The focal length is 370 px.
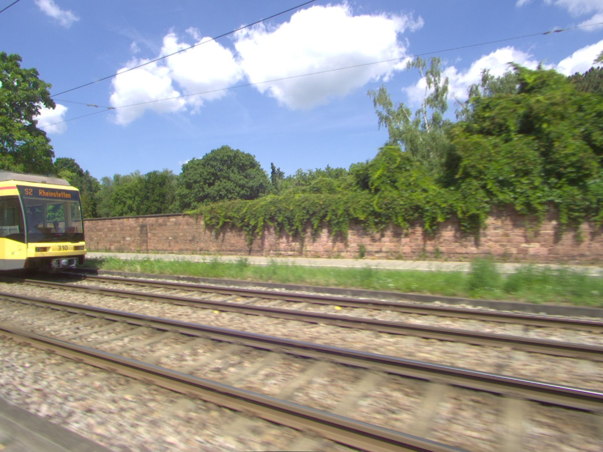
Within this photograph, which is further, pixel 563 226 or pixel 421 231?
pixel 421 231

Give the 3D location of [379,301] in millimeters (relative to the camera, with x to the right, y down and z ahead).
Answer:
(1631, 1534, 7898)

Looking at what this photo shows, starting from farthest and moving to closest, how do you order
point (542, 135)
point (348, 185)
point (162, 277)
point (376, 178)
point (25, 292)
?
1. point (348, 185)
2. point (376, 178)
3. point (542, 135)
4. point (162, 277)
5. point (25, 292)

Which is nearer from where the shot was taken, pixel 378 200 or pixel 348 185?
pixel 378 200

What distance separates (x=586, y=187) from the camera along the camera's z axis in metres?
11.6

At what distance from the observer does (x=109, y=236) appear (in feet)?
73.6

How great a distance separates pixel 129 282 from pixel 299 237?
724cm

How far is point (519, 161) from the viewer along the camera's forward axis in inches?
479

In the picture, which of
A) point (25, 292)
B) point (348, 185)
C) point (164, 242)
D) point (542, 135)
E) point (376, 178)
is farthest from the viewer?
point (164, 242)

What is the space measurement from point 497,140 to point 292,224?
805 cm

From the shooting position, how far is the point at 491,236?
42.1 feet

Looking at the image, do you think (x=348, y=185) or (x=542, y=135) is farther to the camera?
(x=348, y=185)

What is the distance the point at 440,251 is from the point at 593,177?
4.74m

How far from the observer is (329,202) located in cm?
1516

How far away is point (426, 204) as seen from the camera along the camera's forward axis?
1346 cm

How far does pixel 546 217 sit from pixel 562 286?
18.5 ft

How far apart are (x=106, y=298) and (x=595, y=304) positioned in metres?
9.75

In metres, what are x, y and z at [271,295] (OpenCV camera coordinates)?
(-0.69, 1.54, 8.45)

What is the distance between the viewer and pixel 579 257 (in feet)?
38.8

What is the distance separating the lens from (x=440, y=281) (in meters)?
8.30

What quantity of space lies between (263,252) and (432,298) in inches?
398

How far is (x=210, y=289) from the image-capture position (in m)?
9.36

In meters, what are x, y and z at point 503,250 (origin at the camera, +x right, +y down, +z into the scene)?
(6.67, 0.78, 12.66)
